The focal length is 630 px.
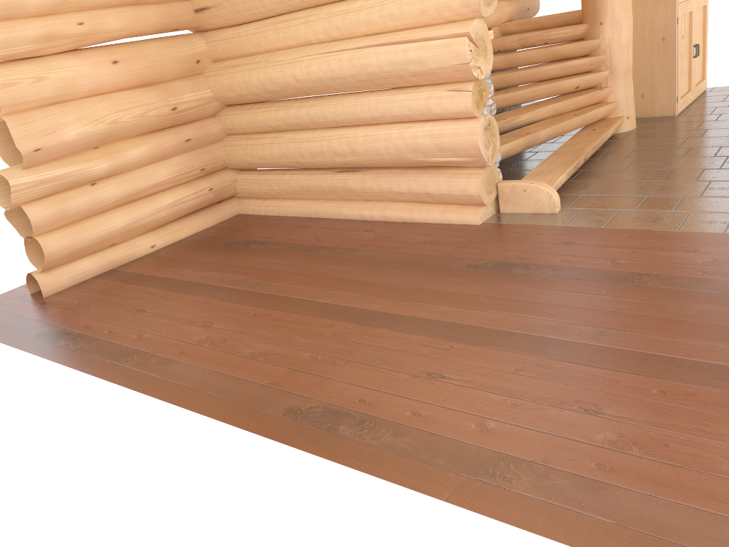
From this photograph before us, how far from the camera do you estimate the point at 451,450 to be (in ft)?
8.83

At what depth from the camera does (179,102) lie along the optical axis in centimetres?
636

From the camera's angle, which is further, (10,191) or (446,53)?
(10,191)

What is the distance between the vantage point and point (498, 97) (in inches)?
275

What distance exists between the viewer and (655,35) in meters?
7.77

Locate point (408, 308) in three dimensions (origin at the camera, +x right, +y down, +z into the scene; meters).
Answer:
(0.28, 0.23, 4.08)

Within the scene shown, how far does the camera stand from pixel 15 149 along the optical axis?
5623 mm

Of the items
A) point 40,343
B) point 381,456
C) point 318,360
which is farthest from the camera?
point 40,343

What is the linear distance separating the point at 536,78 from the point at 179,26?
158 inches

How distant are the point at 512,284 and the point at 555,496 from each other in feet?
6.46

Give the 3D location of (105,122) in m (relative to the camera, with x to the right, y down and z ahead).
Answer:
(-2.37, -1.38, 5.77)

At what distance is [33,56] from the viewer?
5449 mm

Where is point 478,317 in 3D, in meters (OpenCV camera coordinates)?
(0.68, 0.26, 3.79)

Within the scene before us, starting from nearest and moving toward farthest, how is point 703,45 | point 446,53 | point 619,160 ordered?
point 446,53
point 619,160
point 703,45

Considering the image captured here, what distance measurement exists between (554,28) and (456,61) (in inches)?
129

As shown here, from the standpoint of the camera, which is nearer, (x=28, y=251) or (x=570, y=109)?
(x=28, y=251)

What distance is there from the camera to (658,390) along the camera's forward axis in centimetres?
283

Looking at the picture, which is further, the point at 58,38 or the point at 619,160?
the point at 619,160

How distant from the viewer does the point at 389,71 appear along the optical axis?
5.29m

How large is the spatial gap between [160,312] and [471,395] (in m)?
2.71

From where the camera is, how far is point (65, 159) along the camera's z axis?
5635 mm

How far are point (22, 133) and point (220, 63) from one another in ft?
7.19

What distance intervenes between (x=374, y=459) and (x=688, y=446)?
4.13ft
